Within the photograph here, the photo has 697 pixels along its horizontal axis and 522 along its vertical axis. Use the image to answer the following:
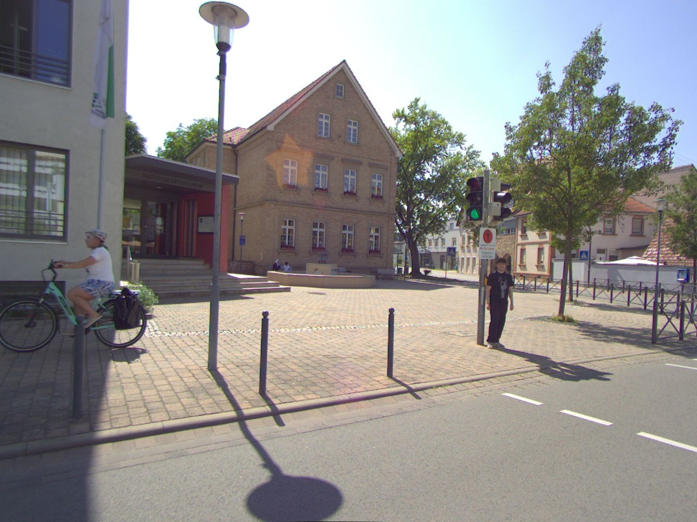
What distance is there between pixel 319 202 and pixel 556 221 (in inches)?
819

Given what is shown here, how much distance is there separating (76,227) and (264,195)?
20.2 metres

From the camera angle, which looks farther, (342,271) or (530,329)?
(342,271)

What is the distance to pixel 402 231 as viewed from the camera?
138 feet

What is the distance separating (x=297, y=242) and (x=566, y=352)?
79.6 feet

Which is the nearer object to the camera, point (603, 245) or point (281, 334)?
point (281, 334)

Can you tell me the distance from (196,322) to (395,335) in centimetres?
400

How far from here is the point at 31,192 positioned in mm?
9265

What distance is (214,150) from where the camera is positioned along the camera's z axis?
5531 millimetres

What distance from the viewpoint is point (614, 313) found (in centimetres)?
1528

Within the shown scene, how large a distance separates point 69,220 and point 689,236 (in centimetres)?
3411

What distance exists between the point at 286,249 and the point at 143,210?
1367 centimetres

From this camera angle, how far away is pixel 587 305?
18.4m

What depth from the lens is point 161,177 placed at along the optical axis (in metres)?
15.2

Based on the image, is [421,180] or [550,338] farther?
[421,180]

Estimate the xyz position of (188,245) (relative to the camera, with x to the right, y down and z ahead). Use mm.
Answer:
(-6861, -620, 18225)

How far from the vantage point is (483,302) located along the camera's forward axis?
26.8 ft

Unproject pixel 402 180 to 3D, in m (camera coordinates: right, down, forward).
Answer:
(5.01, -7.27, 40.48)

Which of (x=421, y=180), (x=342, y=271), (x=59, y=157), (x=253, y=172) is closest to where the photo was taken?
(x=59, y=157)

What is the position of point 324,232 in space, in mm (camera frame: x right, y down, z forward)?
(-1792, -2065, 31825)

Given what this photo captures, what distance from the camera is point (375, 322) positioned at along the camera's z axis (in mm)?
10112

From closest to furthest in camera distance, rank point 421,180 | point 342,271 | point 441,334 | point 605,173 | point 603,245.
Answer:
point 441,334 → point 605,173 → point 342,271 → point 421,180 → point 603,245

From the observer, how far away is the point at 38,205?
30.6ft
